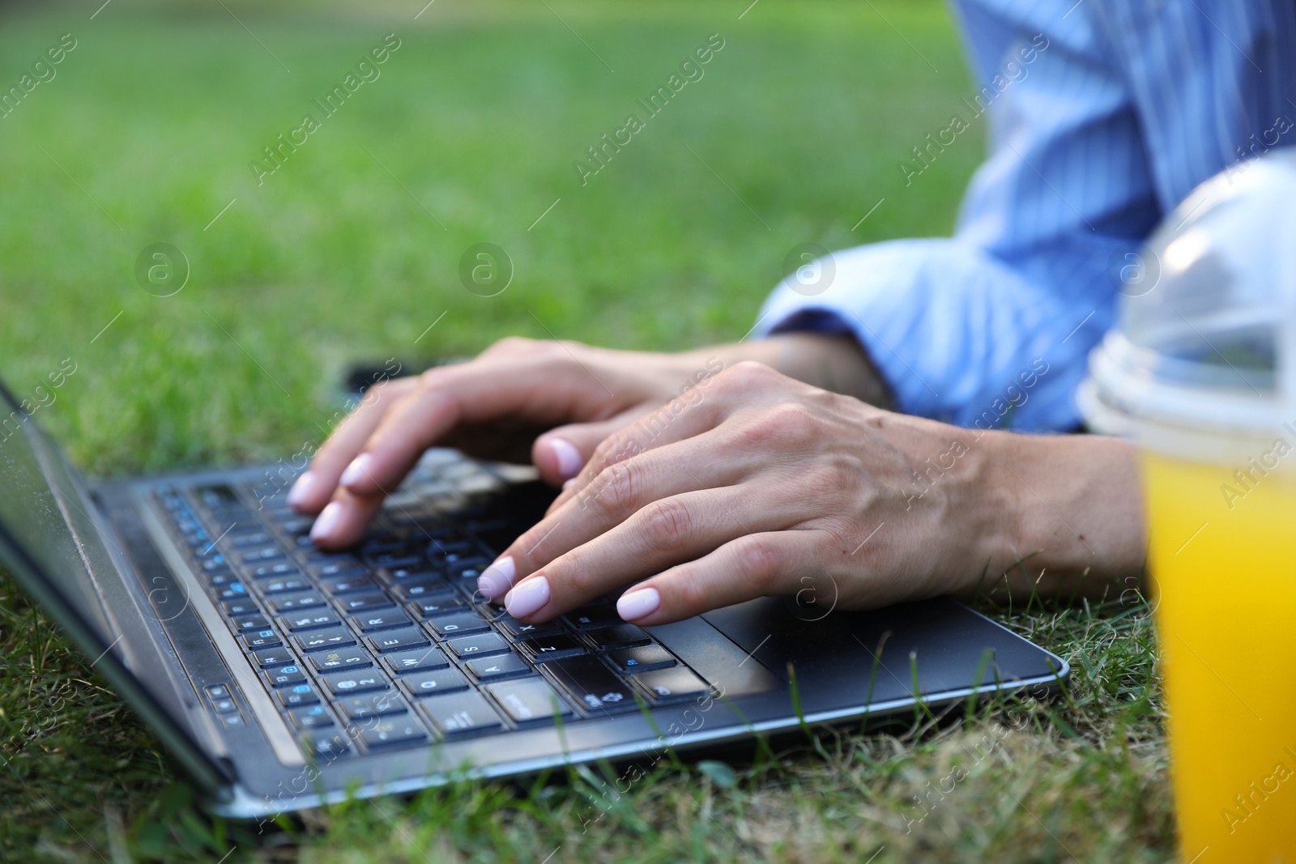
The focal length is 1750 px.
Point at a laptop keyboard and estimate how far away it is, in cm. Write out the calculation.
Location: (405, 621)
Opposite edges: (183, 546), (704, 695)
Apparent span = sqrt((704 - 183)^2 + (695 - 546)^2) = 542 px
True span ≈ 20.2 cm
Depth = focal length * true span / apparent span = 1750 * 20.2 / 542 = 65.2 cm
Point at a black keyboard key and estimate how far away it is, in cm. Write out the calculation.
Location: (593, 686)
Opposite edges: (550, 663), (634, 708)
Apparent span = sqrt((634 - 550)^2 + (708 - 663)^2) = 95 px
True span ≈ 3.3 cm
Depth = focal length * true span / apparent span = 1750 * 3.3 / 95 = 60.8 cm
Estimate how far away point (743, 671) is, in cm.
60.9
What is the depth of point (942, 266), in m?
0.968
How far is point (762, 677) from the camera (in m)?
0.605
